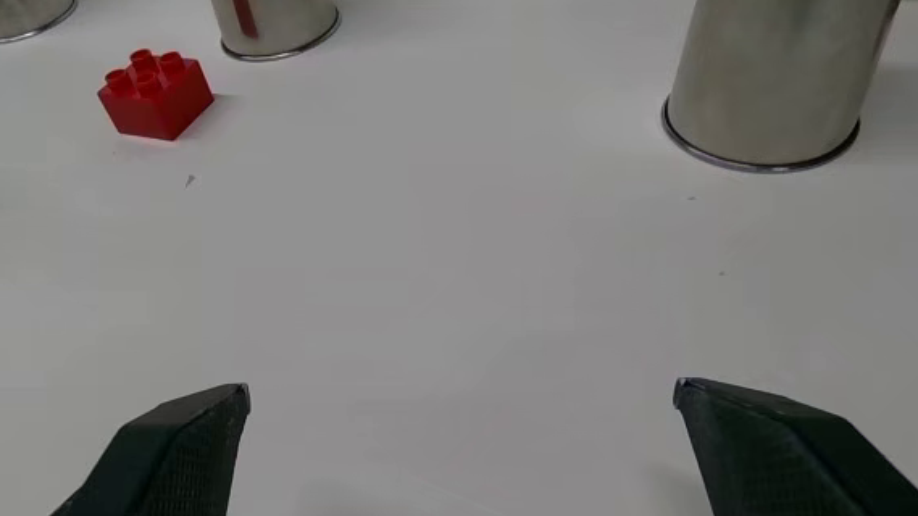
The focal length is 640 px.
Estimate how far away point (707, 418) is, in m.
0.095
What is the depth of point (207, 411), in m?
0.087
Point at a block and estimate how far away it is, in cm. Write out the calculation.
Location: (152, 99)
Edges: (116, 126), (196, 61)
Size in pixels = sqrt((196 - 116)^2 + (126 - 61)^2) = 103 px
Real size ≈ 4.2 cm
Distance from the camera = focal length * real size / size in pixels = 640 * 4.2 / 103 = 26.1 cm
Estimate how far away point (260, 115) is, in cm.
25.8
